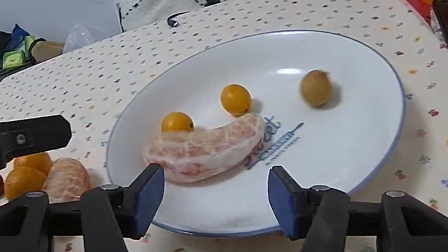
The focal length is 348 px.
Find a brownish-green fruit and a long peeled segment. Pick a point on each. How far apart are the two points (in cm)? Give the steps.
Brownish-green fruit: at (316, 87), depth ≈ 24.2 cm
Long peeled segment: at (209, 149), depth ≈ 22.7 cm
Gap in the image plane ≈ 8.7 cm
Depth gap = 24.2 - 22.7 = 1.5 cm
Total distance = √(gap in the image plane² + depth gap²) = √(8.7² + 1.5²) = 8.8 cm
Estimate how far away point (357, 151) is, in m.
0.20
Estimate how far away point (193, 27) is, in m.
0.50
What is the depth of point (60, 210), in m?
0.08
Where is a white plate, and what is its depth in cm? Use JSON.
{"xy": [344, 70], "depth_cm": 25.4}
